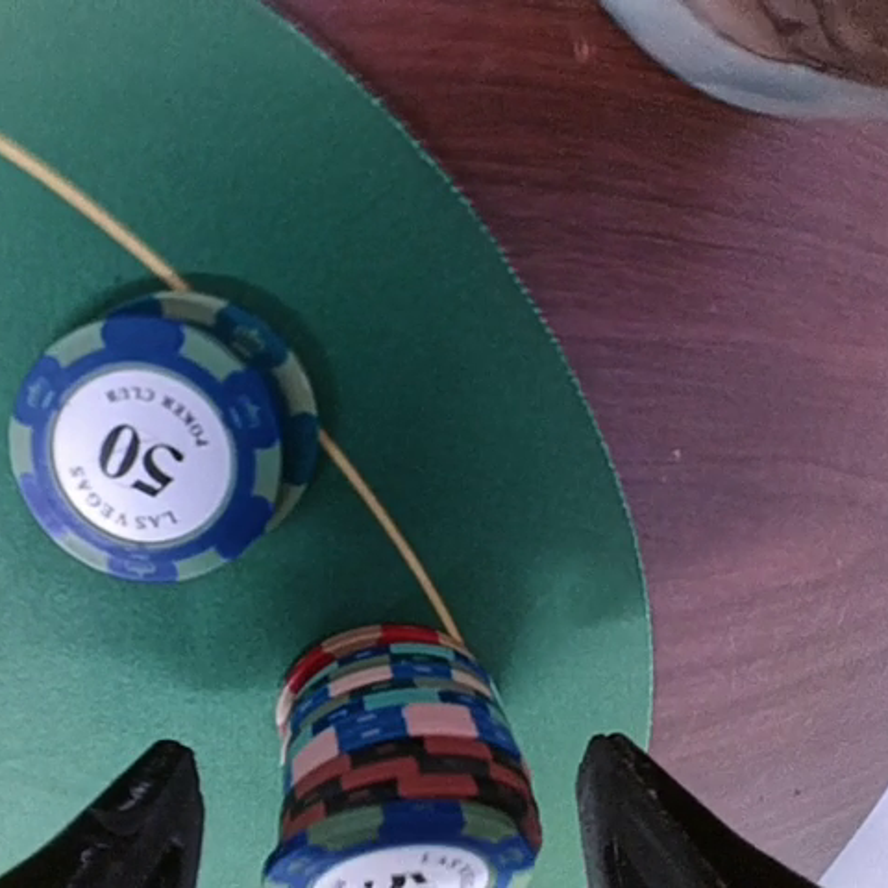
- Determine the vertical component, in the gripper camera image, of the blue chip at (160, 450)'s offset from the gripper's pointing line.
- 0.053m up.
- how far do I still have to push forward to be even with the blue chip at (160, 450)
- 0.012m.
- is the blue chip at (160, 450) on the gripper's right side
Answer yes or no.
- No.
